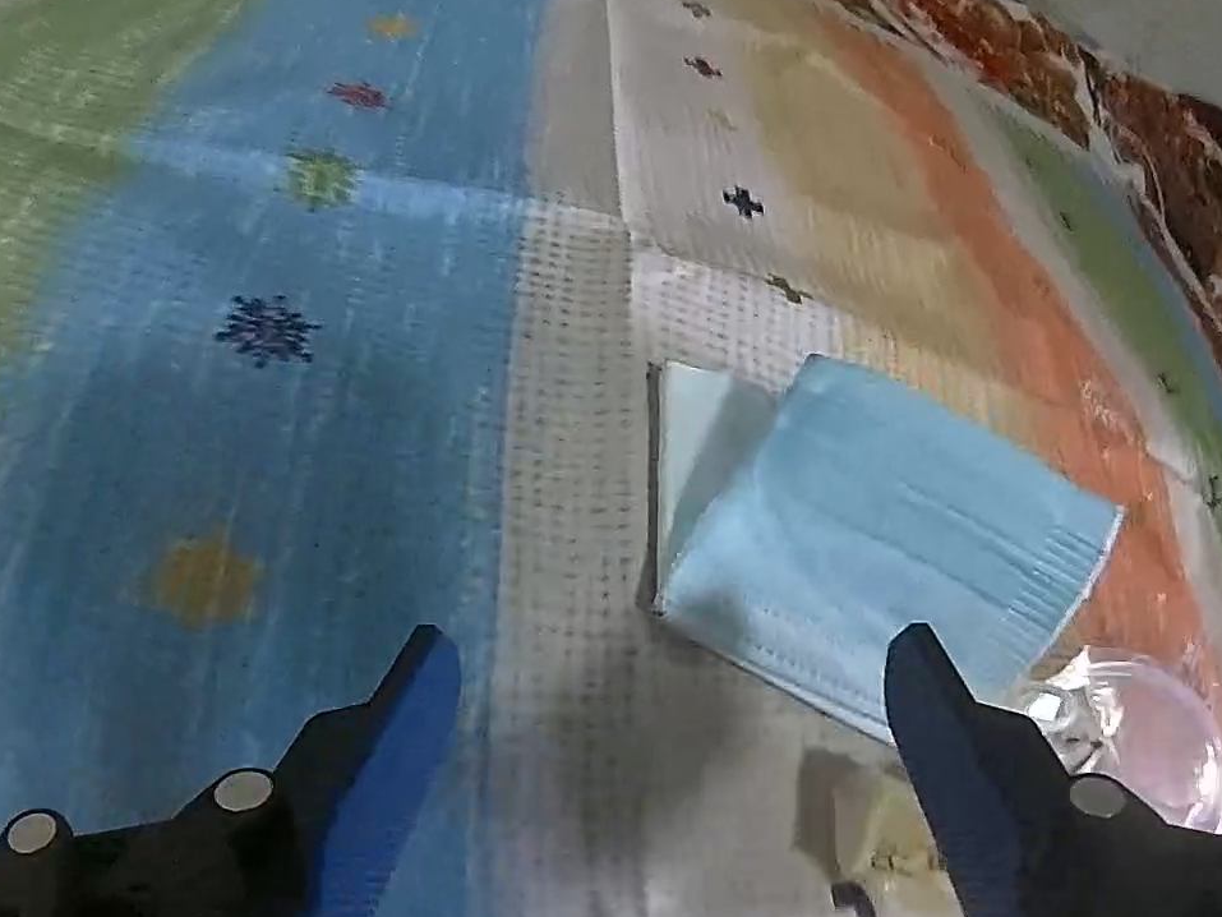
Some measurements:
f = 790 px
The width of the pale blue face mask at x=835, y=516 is 7.1 centimetres.
